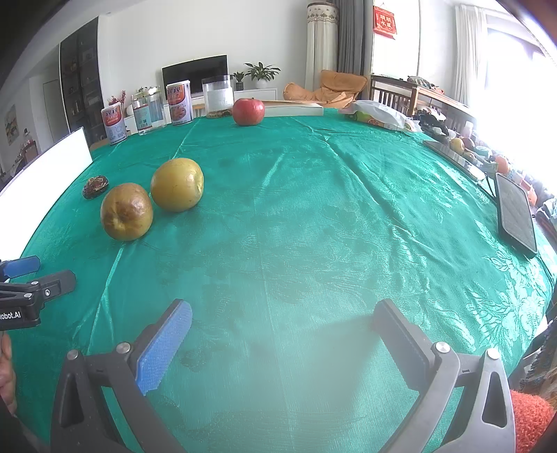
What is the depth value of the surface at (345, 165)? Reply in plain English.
24.4 cm or so.
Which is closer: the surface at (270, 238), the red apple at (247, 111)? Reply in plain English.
The surface at (270, 238), it seems.
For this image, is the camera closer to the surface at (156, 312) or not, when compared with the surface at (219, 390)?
No.
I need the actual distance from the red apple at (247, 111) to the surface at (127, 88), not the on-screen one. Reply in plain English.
Approximately 300.3 cm.
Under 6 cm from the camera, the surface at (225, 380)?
No.
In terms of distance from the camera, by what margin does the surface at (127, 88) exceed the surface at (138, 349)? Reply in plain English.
Approximately 169.3 cm.
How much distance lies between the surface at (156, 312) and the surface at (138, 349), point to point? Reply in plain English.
About 5.1 cm.
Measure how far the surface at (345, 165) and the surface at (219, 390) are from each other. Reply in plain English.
roughly 25.5 cm
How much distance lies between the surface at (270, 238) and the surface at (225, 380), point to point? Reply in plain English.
About 9.8 cm, straight-line.
